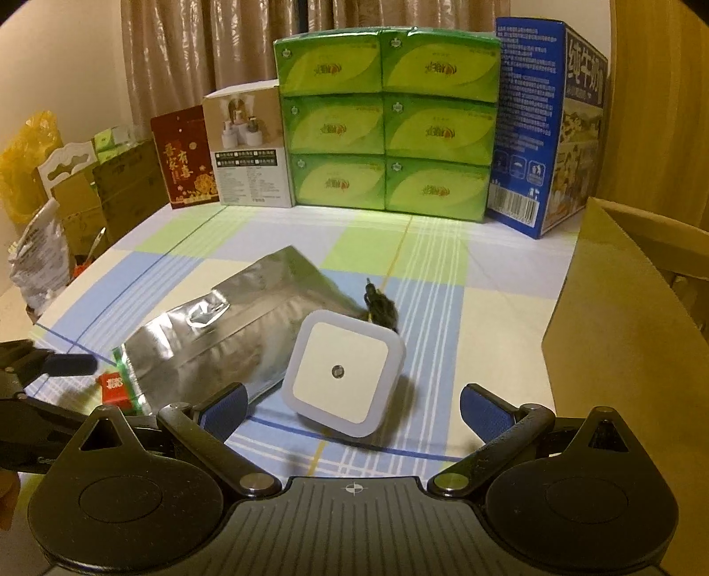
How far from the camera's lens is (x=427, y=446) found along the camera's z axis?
0.187m

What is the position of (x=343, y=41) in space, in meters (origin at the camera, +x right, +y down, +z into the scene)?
(-0.011, -0.302, 0.290)

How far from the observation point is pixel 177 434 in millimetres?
71

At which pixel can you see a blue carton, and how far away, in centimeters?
(535, 129), 30.0 centimeters

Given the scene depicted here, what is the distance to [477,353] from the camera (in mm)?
241

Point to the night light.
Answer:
[346,371]

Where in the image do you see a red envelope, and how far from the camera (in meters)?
(184, 157), 0.437 meters

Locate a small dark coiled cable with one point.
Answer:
[381,307]

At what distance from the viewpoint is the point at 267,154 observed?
0.413m

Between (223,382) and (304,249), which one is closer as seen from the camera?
(223,382)

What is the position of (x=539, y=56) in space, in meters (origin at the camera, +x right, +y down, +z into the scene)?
(0.205, -0.275, 0.244)

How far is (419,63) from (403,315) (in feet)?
0.914

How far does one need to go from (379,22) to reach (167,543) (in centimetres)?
142.9

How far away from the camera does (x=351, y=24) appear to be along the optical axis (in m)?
0.944

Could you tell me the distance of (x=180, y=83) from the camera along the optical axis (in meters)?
1.180

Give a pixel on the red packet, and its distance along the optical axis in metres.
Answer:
(113, 388), 0.193 metres

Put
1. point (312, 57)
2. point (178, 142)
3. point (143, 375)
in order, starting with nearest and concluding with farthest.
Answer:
point (143, 375) → point (312, 57) → point (178, 142)

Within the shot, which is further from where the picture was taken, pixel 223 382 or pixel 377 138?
pixel 377 138

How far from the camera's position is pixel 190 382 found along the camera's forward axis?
0.189 m

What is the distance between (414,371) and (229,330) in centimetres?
13.1

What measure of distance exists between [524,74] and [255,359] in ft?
1.314

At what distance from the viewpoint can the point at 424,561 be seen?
38mm

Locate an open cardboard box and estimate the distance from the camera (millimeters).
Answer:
[629,327], 115 millimeters
